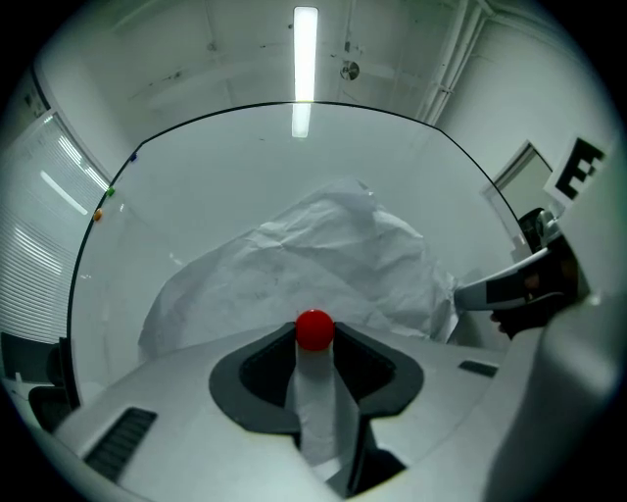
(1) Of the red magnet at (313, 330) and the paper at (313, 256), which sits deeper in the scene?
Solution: The paper is more distant.
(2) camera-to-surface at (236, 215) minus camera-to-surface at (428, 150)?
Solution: That's about -14 cm.
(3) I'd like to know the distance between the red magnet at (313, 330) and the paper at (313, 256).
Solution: It comes to 6 cm.
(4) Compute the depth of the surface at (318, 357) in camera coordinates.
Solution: I'd estimate 10 cm.
